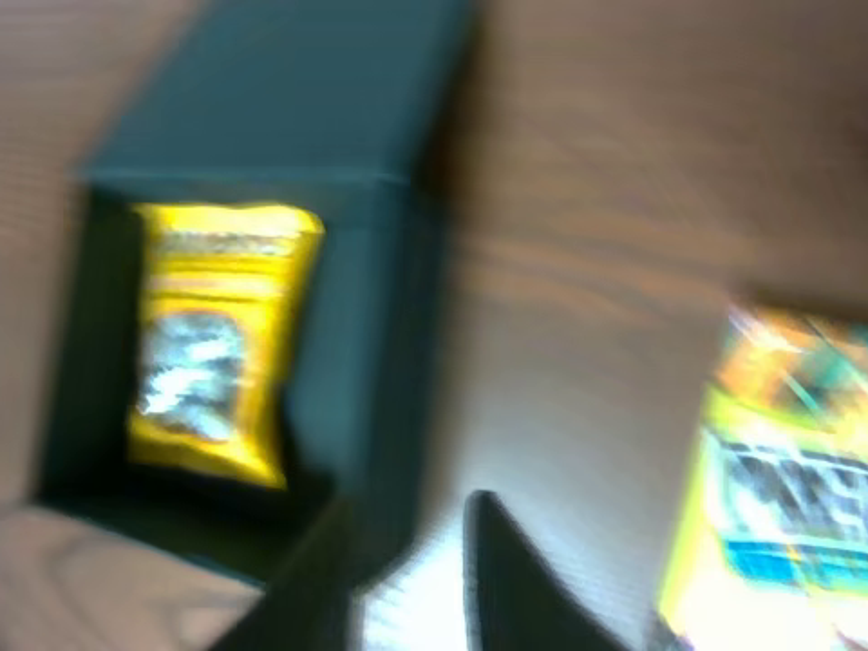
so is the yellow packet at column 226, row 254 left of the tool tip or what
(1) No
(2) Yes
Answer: (2) Yes
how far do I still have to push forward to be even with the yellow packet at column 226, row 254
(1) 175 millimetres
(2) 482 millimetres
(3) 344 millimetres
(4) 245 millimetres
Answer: (4) 245 millimetres
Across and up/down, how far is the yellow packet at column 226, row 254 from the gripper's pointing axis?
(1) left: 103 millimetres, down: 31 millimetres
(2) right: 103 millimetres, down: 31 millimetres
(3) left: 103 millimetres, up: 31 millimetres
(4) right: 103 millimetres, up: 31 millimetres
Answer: (1) left: 103 millimetres, down: 31 millimetres
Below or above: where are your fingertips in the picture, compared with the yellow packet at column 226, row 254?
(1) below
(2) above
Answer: (1) below
